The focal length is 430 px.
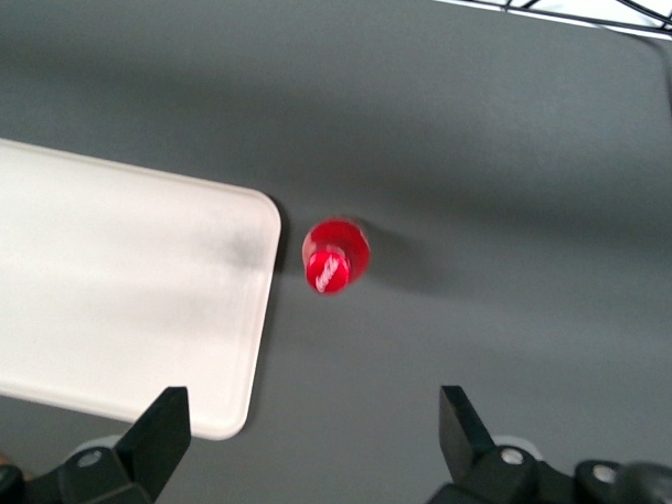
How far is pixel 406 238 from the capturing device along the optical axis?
0.43 m

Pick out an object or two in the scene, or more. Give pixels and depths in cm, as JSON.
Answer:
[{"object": "bottle", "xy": [336, 257], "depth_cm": 25.2}]

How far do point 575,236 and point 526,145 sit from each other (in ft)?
0.34

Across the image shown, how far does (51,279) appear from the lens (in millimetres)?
442

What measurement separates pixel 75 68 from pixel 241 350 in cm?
32.6

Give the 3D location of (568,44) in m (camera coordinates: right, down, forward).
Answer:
(0.222, -0.198, 0.400)

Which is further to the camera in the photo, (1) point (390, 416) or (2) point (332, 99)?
(1) point (390, 416)

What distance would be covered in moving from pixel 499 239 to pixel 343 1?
0.28m

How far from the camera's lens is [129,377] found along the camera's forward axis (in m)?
0.45

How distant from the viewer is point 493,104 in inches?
16.09

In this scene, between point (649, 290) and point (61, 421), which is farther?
point (61, 421)

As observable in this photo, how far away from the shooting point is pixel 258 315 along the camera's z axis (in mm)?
442

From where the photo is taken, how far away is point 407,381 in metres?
0.45

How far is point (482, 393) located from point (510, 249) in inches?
6.06

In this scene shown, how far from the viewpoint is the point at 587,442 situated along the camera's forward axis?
1.482 ft

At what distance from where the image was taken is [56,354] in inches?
17.82

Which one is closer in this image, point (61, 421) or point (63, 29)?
point (63, 29)

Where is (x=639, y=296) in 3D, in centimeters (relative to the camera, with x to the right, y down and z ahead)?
(31.0, 4.5, 43.0)
